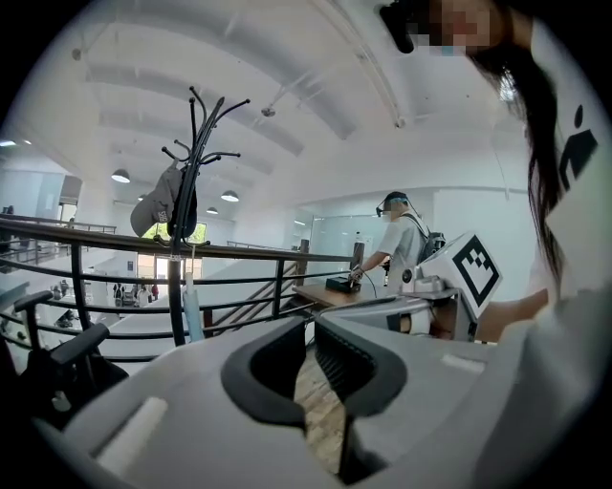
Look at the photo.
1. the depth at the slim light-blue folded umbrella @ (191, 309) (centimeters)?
It's roughly 48.2 centimeters from the lens.
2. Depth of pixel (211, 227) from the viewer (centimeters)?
Depth: 541.1 centimeters.
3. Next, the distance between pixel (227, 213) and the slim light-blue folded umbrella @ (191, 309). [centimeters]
roughly 616.1 centimeters
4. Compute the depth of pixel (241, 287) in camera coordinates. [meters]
Approximately 2.441 meters.
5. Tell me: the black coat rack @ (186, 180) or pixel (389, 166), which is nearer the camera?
The black coat rack @ (186, 180) sits closer.
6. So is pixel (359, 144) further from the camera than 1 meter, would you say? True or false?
true
